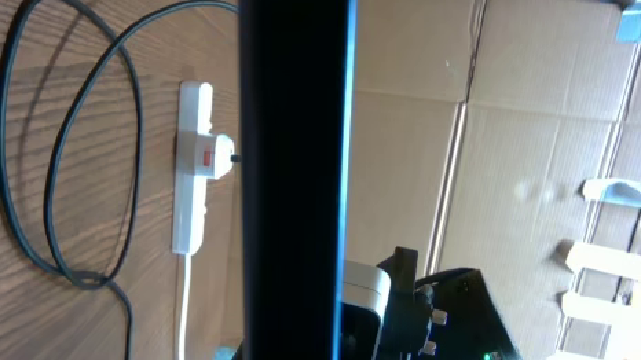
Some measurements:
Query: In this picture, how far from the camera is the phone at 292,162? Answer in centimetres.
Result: 5.0 centimetres
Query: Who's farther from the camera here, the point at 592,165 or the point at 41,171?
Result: the point at 592,165
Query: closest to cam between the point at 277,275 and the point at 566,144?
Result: the point at 277,275
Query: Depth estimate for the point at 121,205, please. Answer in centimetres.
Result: 36.9 centimetres
